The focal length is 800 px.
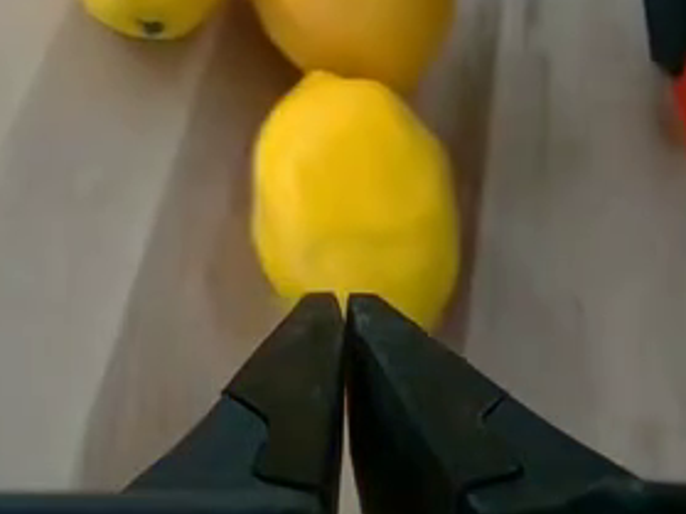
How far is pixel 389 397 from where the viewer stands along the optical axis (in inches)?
3.13

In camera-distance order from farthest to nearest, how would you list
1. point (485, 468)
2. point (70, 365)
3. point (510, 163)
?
point (510, 163)
point (70, 365)
point (485, 468)

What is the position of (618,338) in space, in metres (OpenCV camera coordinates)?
(0.076, 0.022, 0.230)

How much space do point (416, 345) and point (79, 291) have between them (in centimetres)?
12.5

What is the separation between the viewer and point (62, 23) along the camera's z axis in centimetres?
21.7

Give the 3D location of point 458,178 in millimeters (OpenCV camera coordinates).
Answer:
(33, -23, 236)

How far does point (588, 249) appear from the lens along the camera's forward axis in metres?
0.24

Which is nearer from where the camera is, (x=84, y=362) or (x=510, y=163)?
(x=84, y=362)

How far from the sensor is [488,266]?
0.23 m

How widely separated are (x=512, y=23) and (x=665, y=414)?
0.427 feet

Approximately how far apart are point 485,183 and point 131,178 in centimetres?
10.2

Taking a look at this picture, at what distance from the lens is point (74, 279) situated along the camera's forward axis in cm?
19.1

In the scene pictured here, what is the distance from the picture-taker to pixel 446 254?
0.580ft

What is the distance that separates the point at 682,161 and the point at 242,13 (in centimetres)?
14.8

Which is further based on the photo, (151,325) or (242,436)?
(151,325)

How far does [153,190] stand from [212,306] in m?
0.04

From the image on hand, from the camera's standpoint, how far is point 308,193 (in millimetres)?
170

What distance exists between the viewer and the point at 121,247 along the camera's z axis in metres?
0.20

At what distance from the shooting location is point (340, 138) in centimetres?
17.4

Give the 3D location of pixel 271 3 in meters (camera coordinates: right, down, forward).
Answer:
(-0.019, -0.067, 0.207)

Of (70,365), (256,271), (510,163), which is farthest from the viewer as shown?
(510,163)

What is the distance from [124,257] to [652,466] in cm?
14.7
